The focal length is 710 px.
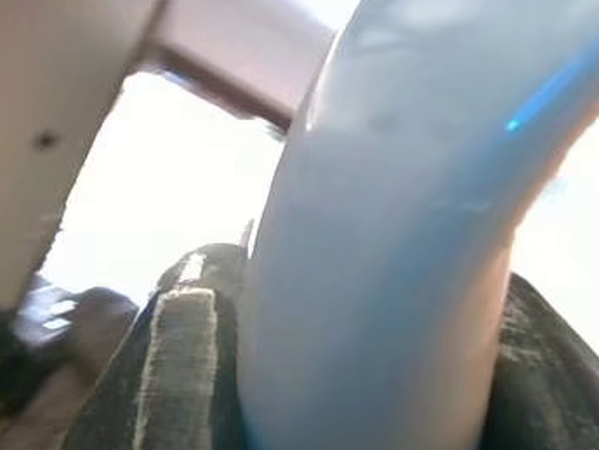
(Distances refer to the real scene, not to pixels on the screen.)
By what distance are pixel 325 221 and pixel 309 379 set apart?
1.3 centimetres

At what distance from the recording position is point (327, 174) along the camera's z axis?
0.060 m

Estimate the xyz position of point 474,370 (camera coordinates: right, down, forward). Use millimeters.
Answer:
(14, 12, 60)

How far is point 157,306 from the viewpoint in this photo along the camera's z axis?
70mm

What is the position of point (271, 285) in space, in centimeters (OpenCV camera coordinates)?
(-0.3, 0.5, 6.0)

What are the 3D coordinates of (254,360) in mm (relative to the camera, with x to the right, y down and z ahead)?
(-4, 12, 61)

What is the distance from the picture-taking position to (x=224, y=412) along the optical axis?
2.35 inches

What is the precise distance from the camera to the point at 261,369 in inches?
2.37

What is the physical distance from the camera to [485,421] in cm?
6.3

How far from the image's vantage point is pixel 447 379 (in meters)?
0.058

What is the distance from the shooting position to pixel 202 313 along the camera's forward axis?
66mm

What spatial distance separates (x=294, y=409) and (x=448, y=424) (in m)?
0.013

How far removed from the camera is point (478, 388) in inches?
2.38

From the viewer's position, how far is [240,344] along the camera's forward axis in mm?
63
